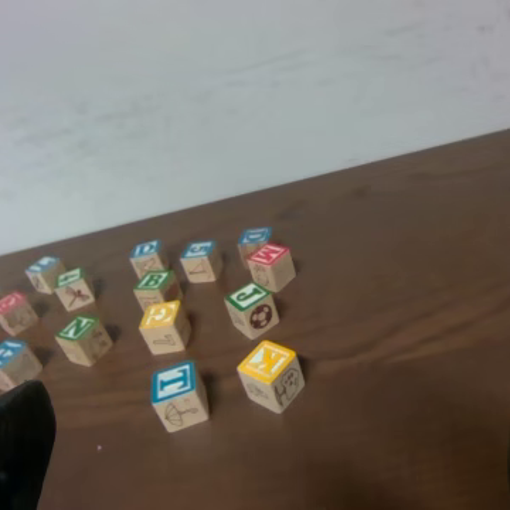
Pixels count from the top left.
<question>Is the block @ (x=269, y=369) within 50 millimetres of the gripper's line of approach? (yes/no)</question>
<answer>no</answer>
<question>Along the tool's pointing axis, how far past the tip is the blue-faced cube @ (x=12, y=366), in millimeters? Reply in plain English.</question>
<answer>231 millimetres along the approach axis.</answer>
<question>Is it a move to the right to line the TCP up with the blue-faced cube @ (x=12, y=366)? (yes/no)</question>
<answer>no</answer>
<question>What's the distance to the block @ (x=269, y=369) from the camera position, in millimeters? Reply in plain English.</question>
<answer>297 millimetres or so.</answer>
